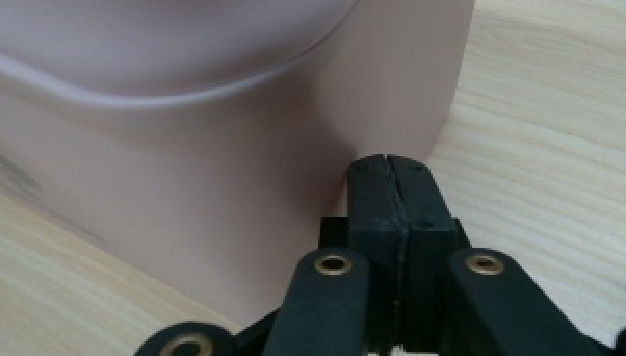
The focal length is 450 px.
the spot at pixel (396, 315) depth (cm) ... 8.2
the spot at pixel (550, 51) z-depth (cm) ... 24.1
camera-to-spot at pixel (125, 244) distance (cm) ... 16.4
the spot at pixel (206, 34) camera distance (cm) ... 6.3
